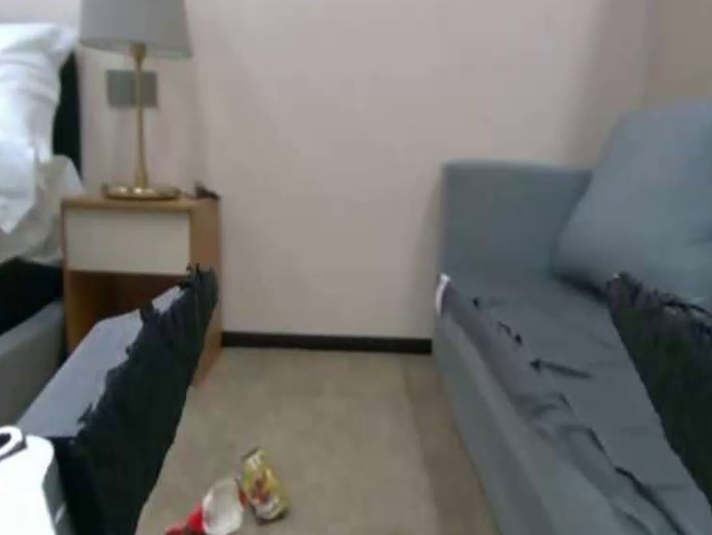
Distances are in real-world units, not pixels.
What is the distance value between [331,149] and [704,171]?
115.6 centimetres

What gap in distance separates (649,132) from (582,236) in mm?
283

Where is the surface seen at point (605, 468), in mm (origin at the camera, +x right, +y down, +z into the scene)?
(306, 185, 552)

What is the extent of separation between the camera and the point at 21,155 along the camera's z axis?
3.871 ft

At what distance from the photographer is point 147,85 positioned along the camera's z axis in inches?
68.21

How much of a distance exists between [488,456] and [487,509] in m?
0.148

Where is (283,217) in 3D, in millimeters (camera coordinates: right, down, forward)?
(-272, -140, 1793)

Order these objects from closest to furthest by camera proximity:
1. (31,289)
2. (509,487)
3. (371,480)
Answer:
1. (509,487)
2. (371,480)
3. (31,289)

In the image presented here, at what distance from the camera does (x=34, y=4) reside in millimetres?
1671

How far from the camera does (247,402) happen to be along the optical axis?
143.8cm

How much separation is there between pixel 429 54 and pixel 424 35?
54mm

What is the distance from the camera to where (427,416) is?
1.414m

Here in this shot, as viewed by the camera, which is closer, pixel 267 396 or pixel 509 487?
pixel 509 487

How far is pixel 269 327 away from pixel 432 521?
101.0 centimetres

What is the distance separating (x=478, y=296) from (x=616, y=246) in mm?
403

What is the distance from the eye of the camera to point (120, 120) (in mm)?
1737

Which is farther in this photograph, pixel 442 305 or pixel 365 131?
pixel 365 131

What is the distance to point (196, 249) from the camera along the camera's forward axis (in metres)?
1.505

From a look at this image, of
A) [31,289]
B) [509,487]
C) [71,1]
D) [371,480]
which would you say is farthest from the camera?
[71,1]

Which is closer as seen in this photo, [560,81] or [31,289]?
[31,289]

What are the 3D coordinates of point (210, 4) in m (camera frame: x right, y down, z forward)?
(-0.516, -0.700, 1.697)

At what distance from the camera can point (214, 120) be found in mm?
1751

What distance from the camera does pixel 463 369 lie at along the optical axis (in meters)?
1.180
